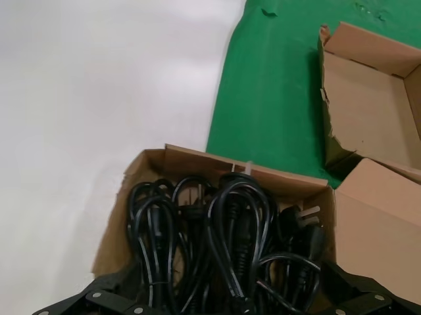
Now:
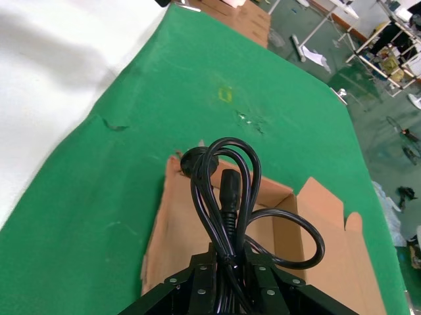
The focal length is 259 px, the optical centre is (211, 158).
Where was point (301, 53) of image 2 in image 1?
out of view
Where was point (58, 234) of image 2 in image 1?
[254, 83]
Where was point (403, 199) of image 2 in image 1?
out of view
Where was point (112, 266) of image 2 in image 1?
[292, 105]
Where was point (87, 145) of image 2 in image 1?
[255, 28]
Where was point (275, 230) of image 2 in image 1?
[409, 93]
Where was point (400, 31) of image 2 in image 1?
out of view
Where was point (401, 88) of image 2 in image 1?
out of view
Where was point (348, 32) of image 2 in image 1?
out of view
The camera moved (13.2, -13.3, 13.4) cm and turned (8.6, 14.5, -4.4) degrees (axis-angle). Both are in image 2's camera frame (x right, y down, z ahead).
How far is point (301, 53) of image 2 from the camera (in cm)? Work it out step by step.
Same point in image 1: out of view, so can't triangulate
Estimated depth ≈ 311.2 cm
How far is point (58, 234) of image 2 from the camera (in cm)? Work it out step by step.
Same point in image 1: (254, 83)
Lens distortion: small
Without the rotation = (254, 83) rotated by (-8.6, -14.5, 4.4) degrees = (192, 125)
Disparity in x = 192 − 58 = 134 px
Pixels from centre = 192 − 211 = -19 px
Depth = (focal length × move right − pixels from centre × move ahead) / disparity = (259 × 13.2 − (-19) × 13.4) / 134 = (3418.8 − (-254.6)) / 134 = 3673.4 / 134 = 27.4 cm
